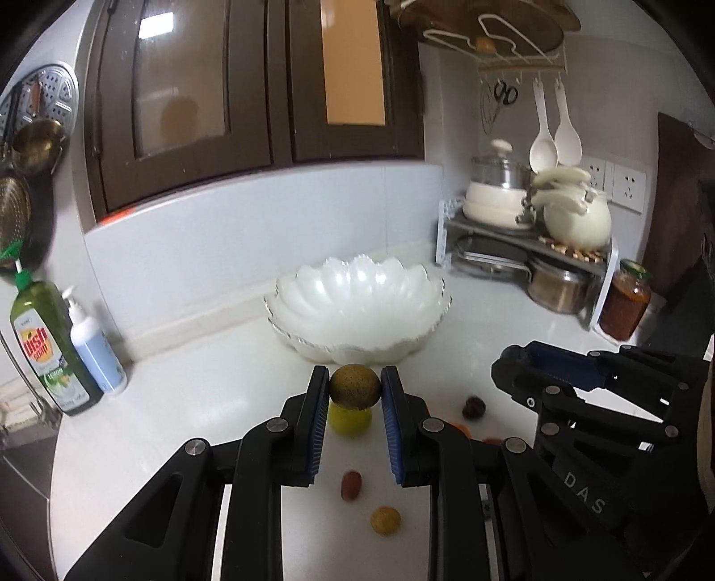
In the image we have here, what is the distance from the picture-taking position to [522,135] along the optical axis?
442 millimetres

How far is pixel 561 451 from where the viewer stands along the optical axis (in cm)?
5.9

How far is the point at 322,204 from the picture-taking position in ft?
1.620

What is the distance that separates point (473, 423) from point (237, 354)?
0.359 m

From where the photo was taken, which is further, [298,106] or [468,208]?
[468,208]

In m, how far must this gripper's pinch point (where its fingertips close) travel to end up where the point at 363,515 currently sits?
0.174

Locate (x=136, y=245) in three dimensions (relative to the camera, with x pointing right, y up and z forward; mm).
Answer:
(-356, 94, 336)

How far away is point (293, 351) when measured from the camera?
413 millimetres

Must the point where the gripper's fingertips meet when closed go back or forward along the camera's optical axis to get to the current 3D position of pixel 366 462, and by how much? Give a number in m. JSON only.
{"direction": "forward", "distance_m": 0.120}

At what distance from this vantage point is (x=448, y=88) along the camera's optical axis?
1.651 feet

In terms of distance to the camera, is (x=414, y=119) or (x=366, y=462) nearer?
(x=366, y=462)

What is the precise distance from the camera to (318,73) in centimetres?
41.5

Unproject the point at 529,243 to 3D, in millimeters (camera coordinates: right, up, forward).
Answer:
(337, 115, 442)

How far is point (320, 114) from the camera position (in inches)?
18.32

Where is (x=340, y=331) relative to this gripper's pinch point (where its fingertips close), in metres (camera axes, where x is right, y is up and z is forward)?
(-0.022, -0.011, 0.310)

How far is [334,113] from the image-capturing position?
0.489 metres

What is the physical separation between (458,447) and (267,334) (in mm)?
427

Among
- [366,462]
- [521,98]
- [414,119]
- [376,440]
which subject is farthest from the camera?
[414,119]

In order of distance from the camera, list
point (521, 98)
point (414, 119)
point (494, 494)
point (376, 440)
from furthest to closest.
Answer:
point (414, 119) → point (521, 98) → point (376, 440) → point (494, 494)

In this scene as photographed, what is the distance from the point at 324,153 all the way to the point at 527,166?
0.432 m

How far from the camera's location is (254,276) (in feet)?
1.575

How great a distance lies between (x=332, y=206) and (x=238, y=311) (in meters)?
0.266

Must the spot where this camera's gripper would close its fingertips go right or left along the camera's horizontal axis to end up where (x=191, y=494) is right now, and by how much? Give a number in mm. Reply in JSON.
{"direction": "left", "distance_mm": 37}

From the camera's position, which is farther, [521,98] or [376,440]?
[521,98]

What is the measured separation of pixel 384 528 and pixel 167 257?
47.5 cm

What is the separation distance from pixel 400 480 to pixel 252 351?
0.395 metres

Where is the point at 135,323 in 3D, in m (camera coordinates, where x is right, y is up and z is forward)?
(-0.396, -0.037, 0.379)
